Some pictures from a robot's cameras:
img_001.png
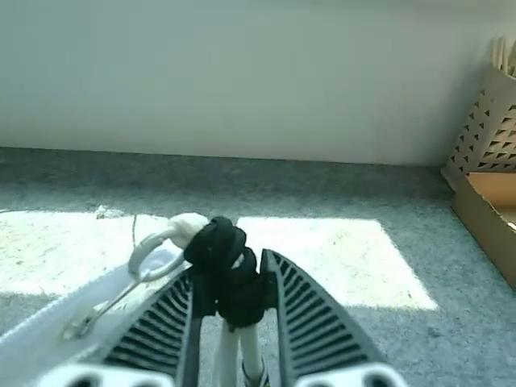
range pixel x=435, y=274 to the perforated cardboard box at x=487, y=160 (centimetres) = 21
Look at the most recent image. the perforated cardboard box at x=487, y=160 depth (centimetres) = 47
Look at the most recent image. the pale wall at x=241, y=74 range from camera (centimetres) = 45
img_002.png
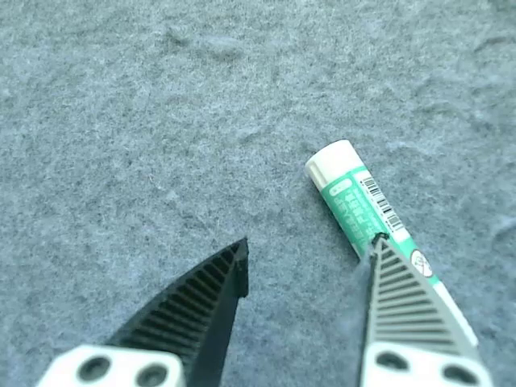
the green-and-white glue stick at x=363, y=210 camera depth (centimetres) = 13
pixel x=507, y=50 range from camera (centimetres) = 15
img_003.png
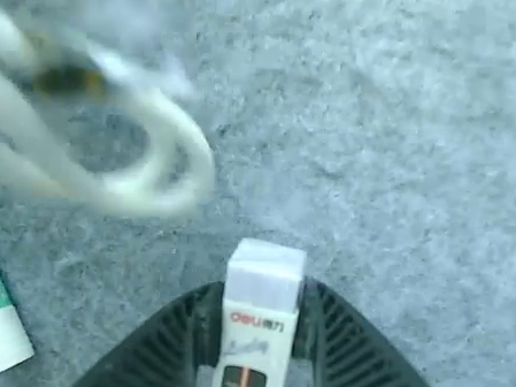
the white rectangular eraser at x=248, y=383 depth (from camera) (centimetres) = 12
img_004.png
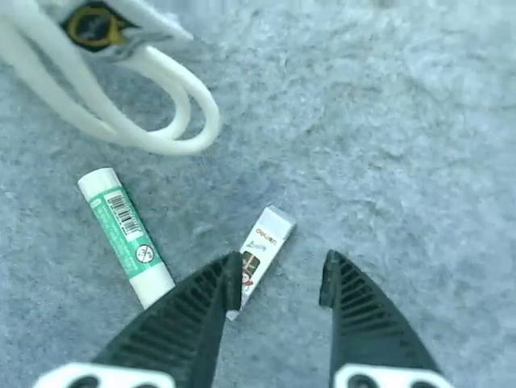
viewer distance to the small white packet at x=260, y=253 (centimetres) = 18
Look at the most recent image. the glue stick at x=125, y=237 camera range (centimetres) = 20
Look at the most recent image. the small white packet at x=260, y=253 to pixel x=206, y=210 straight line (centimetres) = 4
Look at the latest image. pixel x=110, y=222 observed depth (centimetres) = 20
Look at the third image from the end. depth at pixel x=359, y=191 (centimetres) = 14
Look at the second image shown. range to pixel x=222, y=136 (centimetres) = 16
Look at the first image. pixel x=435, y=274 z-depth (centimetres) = 35
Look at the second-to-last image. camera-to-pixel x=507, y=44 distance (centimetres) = 17
